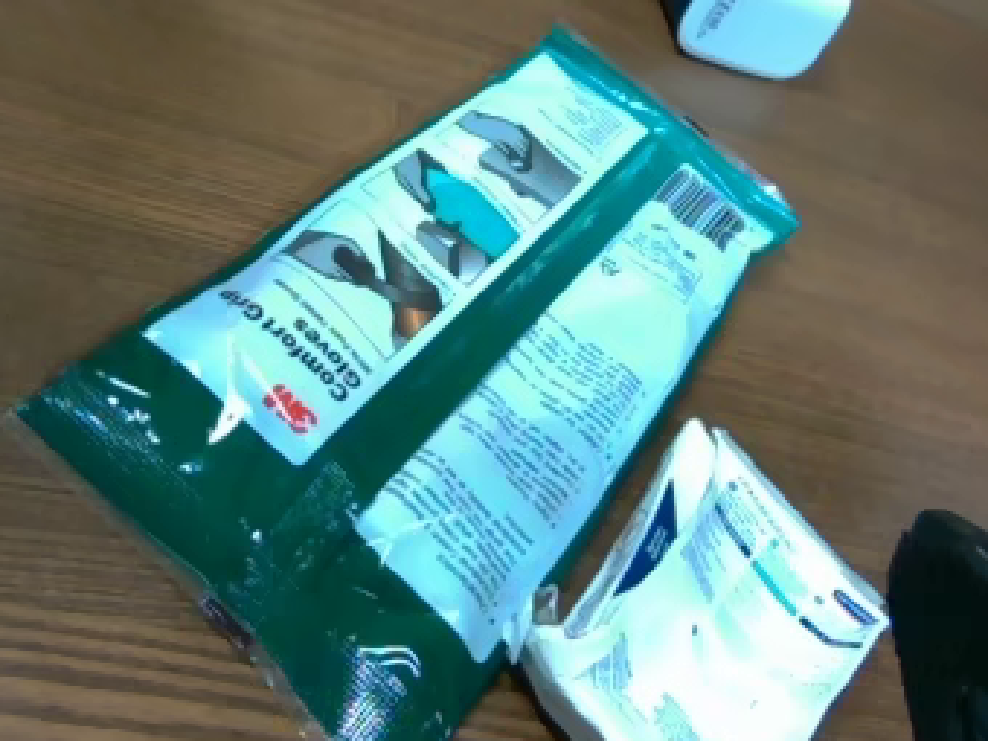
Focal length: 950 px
[request] Distance from the jaw tips to the packet at pixel (358,422) along the approach axis (centimetres)?
[reply] 14.7 cm forward.
[request] In which direction and by how much should the end effector translate sideways to align with the packet at pixel (358,422) (centimetres)?
[reply] My estimate is 1.5 cm to the left.
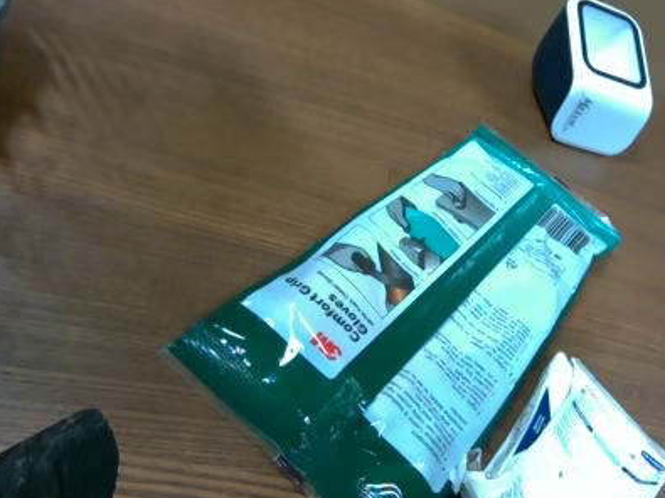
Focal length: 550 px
[request] Distance from the jaw tips to the packet at pixel (366,354) along the approach axis (centimetres)?
[reply] 14.7 cm forward.
[request] In which direction and by how much should the end effector translate sideways to align with the packet at pixel (366,354) (centimetres)?
[reply] My estimate is 1.5 cm to the left.
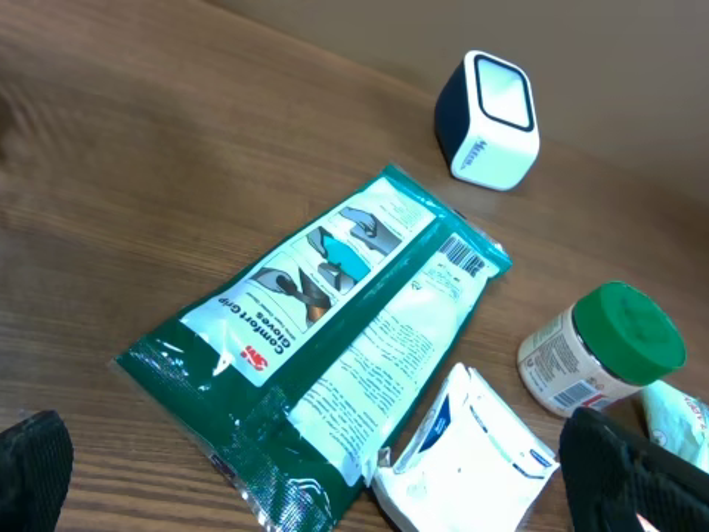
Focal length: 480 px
[request] Distance from the jaw tips to the packet at pixel (285,367) along the approach axis (centimetres)?
[reply] 14.8 cm forward.
[request] In which direction and by how much should the end effector translate sideways to align with the packet at pixel (285,367) (centimetres)?
[reply] My estimate is 1.8 cm to the left.
